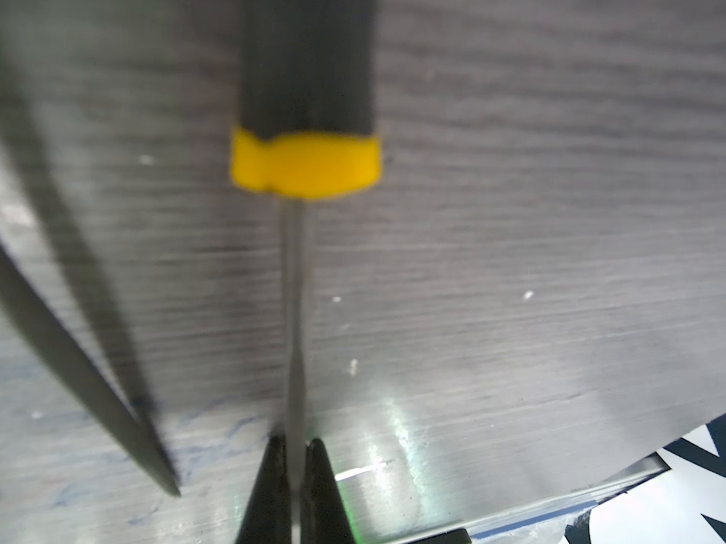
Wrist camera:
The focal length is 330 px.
> From this vantage point, how far off is the surface at (569, 268)? A rough figure will do. Reply in plain English.
The surface at (569, 268) has a depth from the camera of 8 centimetres.
> Please verify whether the lens is less than 5 centimetres from the surface at (402, 389). Reply YES or NO.
NO.
> Is the surface at (579, 412) more in the foreground than the surface at (463, 488)? Reply YES or NO.
YES.
> Measure the surface at (569, 268) to the surface at (402, 389), straight line. A rough figure will do. Reply in plain English.
The distance of the surface at (569, 268) from the surface at (402, 389) is about 5 centimetres.
> Hey, which is nearer the camera, the surface at (423, 419) or the surface at (607, 242)? Reply in plain English.
Looking at the surface at (423, 419) and the surface at (607, 242), what sits nearer the lens is the surface at (607, 242).
